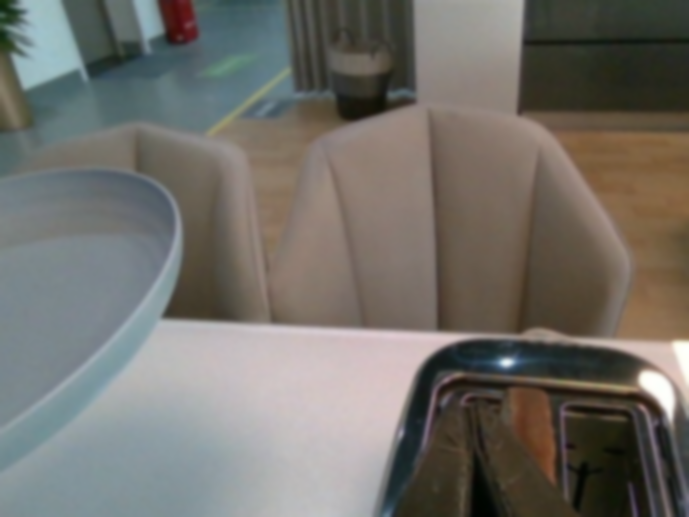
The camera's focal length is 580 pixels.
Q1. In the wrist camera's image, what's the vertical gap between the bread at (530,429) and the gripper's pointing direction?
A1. 3.8 inches down

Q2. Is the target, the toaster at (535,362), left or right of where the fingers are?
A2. Right

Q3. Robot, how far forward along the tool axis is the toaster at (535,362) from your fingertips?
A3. 7.5 inches

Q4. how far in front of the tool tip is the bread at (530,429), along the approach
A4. 3.8 inches

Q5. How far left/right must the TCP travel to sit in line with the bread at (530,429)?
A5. 1.5 inches to the right

